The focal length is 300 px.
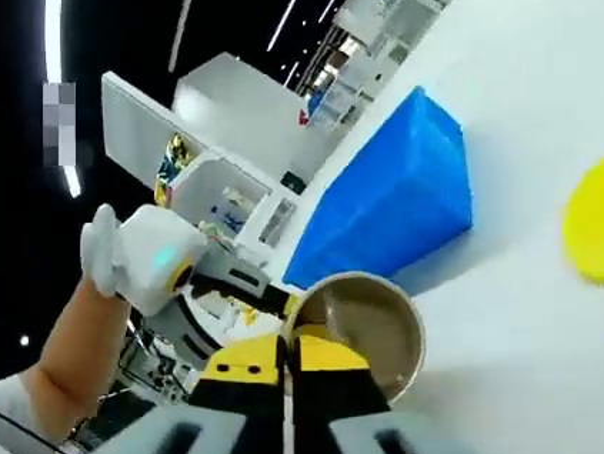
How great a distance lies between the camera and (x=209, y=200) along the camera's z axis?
1.566 metres

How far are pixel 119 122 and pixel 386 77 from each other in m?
2.061

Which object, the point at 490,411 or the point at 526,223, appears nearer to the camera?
the point at 490,411

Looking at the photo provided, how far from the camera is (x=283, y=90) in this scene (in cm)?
359.7

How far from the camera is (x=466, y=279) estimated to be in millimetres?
182

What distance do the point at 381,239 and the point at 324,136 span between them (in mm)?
2835

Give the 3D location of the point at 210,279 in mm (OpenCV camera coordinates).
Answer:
(-76, 45, 242)

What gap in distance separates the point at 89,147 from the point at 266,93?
2.218 m

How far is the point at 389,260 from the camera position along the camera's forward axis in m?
0.263

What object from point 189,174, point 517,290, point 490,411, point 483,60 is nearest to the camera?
point 490,411

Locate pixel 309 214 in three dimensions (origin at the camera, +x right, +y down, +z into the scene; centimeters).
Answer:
(2.4, -4.0, 99.0)

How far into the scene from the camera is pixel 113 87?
4.259 feet

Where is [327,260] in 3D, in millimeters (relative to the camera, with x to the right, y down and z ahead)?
(25, 33, 289)

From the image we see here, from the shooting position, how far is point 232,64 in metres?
3.500

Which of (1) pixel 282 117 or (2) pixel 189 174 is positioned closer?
(2) pixel 189 174

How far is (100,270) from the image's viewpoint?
158 millimetres

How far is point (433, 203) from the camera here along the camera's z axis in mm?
199

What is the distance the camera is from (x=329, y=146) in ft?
9.759

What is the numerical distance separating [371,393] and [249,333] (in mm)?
707

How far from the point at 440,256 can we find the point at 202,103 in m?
3.330

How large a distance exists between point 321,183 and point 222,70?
3.020 metres

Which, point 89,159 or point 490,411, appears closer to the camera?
point 490,411

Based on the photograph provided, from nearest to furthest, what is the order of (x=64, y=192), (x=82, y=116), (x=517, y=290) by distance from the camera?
(x=517, y=290)
(x=82, y=116)
(x=64, y=192)
